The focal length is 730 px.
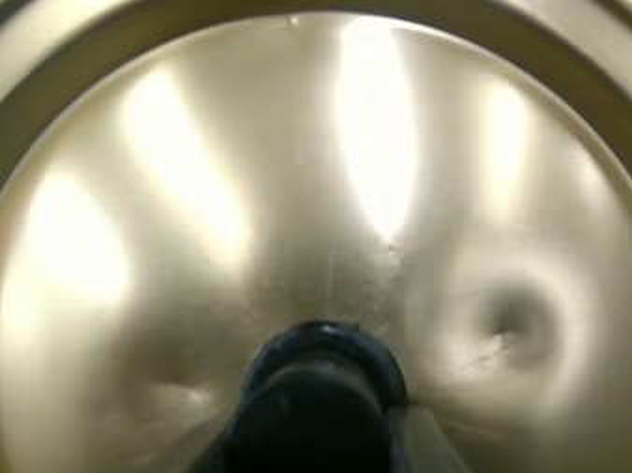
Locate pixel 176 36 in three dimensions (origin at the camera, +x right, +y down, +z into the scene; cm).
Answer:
(-2.7, -4.0, 15.0)

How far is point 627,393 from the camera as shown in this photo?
0.14 m

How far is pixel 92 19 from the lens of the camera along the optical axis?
145 millimetres

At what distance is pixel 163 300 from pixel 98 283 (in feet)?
0.04

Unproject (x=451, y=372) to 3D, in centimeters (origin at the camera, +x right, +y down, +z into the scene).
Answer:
(2.7, 2.8, 14.4)

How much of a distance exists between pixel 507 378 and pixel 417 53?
0.223 ft

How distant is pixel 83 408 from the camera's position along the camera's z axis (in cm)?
15.7

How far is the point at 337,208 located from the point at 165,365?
4.8 cm

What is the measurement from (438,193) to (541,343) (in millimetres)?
37

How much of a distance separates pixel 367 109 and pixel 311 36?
1.8 centimetres

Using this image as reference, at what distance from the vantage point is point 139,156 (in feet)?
0.50

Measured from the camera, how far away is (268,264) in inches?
5.87

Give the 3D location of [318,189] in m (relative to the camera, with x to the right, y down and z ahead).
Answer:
(0.001, -0.009, 0.148)

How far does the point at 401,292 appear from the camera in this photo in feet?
0.48

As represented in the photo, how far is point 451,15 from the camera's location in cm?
14.2

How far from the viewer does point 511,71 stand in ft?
0.47

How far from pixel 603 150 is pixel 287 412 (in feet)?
0.27

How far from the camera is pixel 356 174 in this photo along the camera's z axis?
14.7cm
